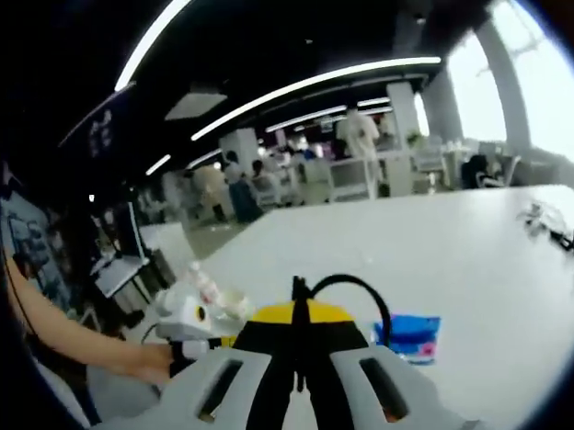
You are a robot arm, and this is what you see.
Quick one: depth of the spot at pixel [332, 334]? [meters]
The distance from the camera to the spot at pixel [332, 334] is 0.07 meters.
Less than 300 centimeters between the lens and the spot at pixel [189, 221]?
no
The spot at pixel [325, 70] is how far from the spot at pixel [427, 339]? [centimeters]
The segment joining the spot at pixel [427, 339] and the spot at pixel [325, 70] has a length of 417 centimeters.
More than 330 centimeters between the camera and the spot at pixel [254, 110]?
yes
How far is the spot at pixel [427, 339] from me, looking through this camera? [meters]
The range from the camera to the spot at pixel [427, 339] is 0.23 meters.
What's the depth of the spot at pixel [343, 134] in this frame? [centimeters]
The estimated depth of the spot at pixel [343, 134] from the camera is 243 centimeters.
